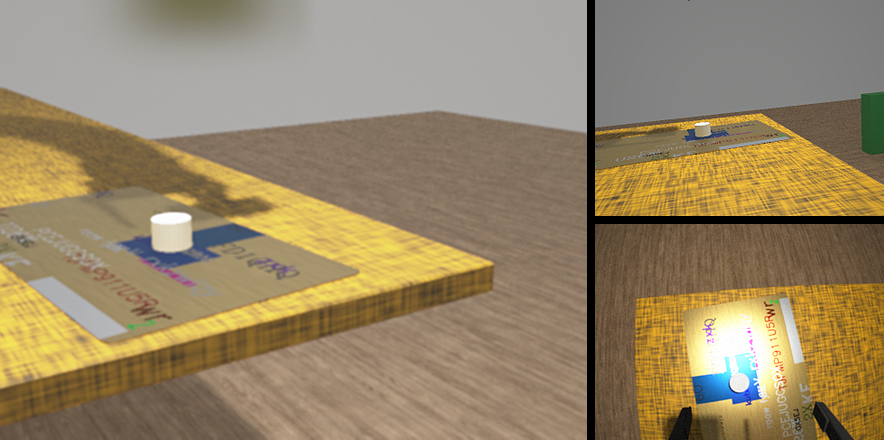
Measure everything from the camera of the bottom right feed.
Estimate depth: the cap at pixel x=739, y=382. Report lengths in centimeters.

Roughly 38.6 centimeters

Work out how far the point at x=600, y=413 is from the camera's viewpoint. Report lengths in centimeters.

Roughly 97.5 centimeters

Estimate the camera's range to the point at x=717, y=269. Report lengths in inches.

Roughly 46.8 inches

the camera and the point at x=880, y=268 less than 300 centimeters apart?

Yes

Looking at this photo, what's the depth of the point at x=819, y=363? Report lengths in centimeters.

Roughly 43.0 centimeters

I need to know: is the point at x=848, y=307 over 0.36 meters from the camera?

Yes

